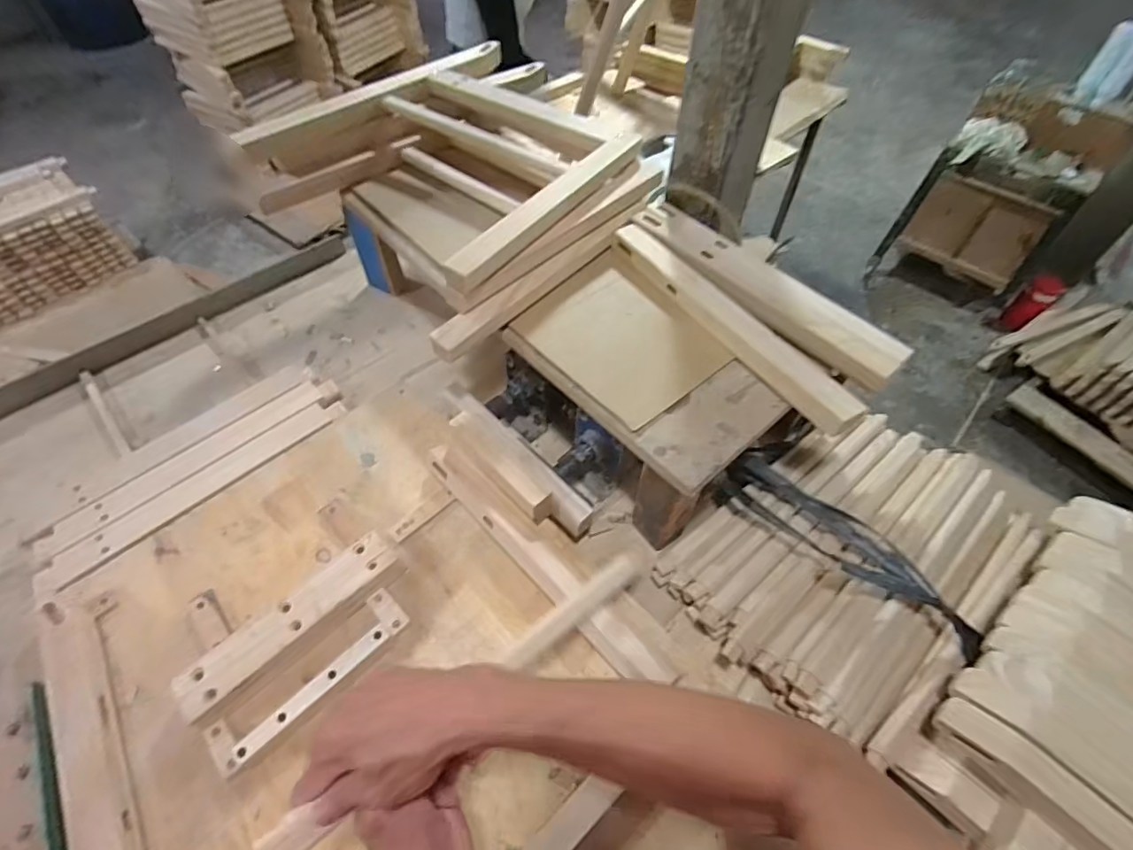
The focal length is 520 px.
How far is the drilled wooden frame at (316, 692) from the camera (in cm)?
58.9
